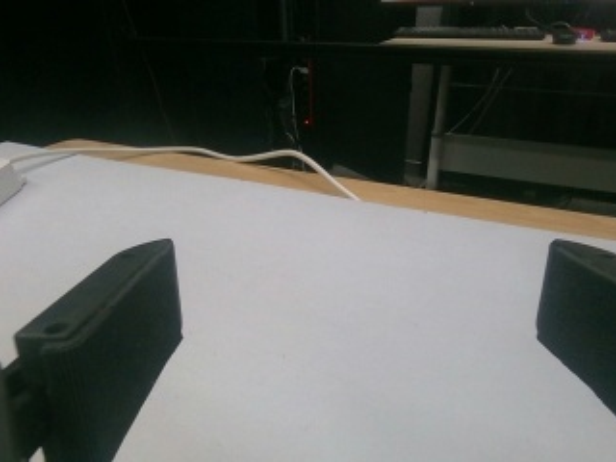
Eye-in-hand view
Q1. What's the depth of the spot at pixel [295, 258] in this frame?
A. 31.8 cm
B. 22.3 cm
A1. A. 31.8 cm

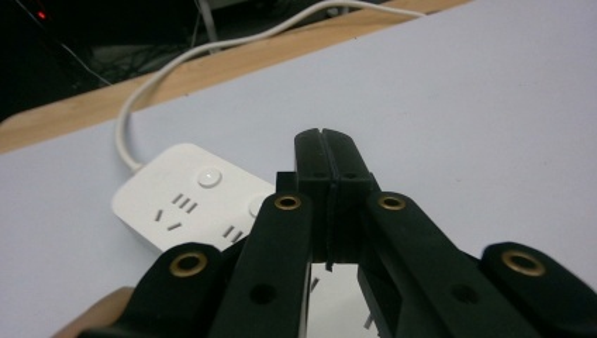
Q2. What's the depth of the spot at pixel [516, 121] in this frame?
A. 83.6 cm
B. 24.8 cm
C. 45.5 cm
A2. B. 24.8 cm

